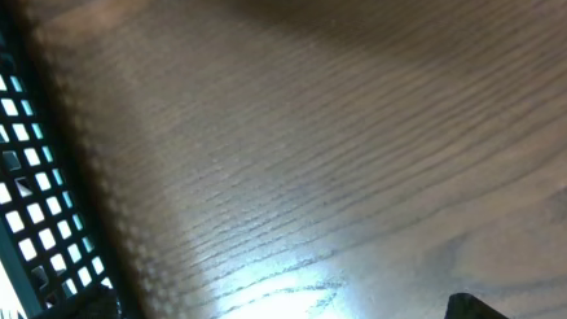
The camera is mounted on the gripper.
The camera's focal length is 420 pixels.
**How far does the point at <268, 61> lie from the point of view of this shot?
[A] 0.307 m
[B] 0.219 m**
[B]

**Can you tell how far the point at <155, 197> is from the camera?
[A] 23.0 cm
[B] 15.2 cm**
[A]

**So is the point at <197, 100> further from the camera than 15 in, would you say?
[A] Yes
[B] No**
[B]

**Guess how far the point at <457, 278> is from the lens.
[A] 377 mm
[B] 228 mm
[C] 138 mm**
[B]

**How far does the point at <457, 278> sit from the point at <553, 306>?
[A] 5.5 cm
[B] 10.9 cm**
[A]

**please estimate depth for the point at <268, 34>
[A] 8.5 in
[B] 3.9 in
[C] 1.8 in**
[A]

